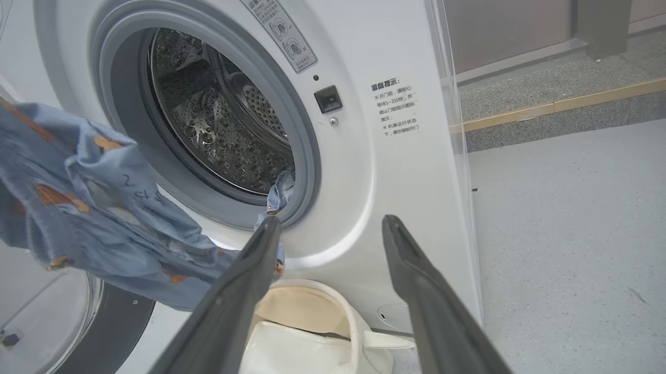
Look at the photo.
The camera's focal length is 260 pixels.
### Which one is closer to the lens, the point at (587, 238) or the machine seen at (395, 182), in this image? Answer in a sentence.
Of the machine seen at (395, 182) and the point at (587, 238), the one nearer the lens is the machine seen at (395, 182).

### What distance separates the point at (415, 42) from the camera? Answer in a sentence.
The camera is separated from the point at (415, 42) by 17.9 cm.

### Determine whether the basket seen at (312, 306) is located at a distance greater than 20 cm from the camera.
yep

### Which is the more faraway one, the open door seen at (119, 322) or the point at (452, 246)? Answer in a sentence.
Between the point at (452, 246) and the open door seen at (119, 322), the one that lies farther from the camera is the open door seen at (119, 322).

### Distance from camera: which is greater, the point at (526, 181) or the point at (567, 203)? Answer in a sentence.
Of the two, the point at (526, 181) and the point at (567, 203), the farther is the point at (526, 181).

